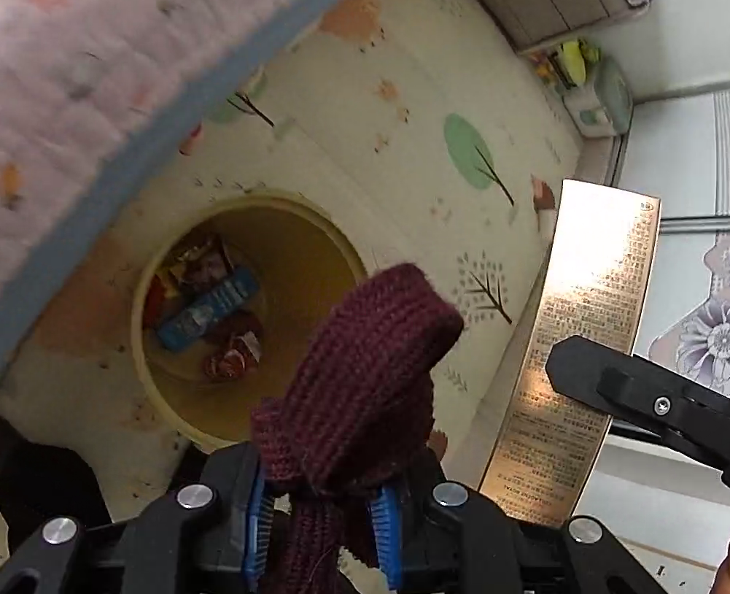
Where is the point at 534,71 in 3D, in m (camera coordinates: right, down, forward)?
(0.545, -0.698, 1.211)

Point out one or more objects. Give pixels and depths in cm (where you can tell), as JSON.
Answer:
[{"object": "carton", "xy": [596, 278], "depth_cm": 13.2}, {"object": "dark red knitted band", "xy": [356, 398]}, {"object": "bin", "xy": [247, 325], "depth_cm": 70.2}]

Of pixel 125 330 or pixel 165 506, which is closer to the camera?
pixel 165 506

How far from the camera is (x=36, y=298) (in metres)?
0.306

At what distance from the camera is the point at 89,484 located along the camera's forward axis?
538 millimetres

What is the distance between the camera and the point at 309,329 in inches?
25.68

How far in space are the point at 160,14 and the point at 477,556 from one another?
0.240m

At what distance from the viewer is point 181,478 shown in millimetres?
672

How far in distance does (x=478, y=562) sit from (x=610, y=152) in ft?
5.105

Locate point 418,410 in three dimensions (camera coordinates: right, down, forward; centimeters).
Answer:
(1.1, 2.3, 8.8)

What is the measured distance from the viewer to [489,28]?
1.092 meters

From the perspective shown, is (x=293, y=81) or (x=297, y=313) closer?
(x=297, y=313)

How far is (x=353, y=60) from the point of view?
2.731 feet

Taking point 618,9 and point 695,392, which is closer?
point 695,392

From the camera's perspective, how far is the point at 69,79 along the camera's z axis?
151 mm

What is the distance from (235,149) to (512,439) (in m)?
0.696

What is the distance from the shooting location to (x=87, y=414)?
1.912 ft

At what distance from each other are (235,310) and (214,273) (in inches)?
3.04
